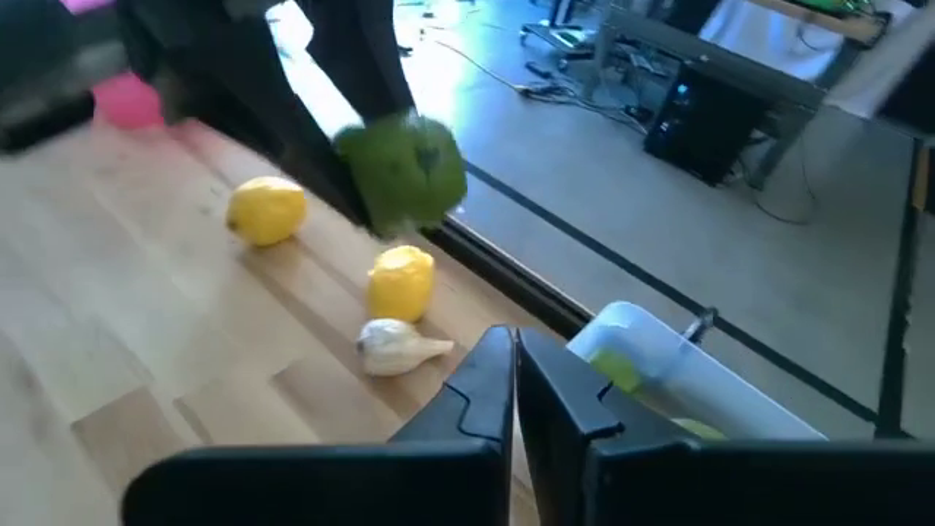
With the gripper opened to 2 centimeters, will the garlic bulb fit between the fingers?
No
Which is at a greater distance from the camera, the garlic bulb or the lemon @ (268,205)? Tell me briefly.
I'd go with the lemon.
